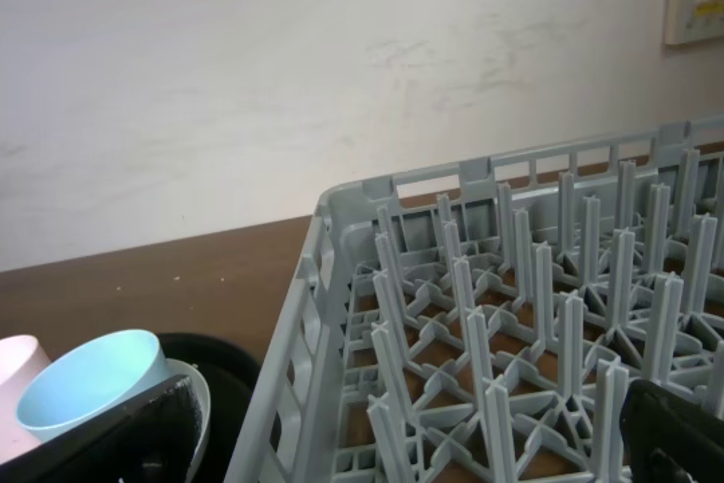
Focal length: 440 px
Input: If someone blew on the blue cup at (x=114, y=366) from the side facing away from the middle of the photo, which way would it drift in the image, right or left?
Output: right
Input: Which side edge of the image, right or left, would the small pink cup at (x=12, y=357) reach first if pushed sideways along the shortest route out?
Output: left
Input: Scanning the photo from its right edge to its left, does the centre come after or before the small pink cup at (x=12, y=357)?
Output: before
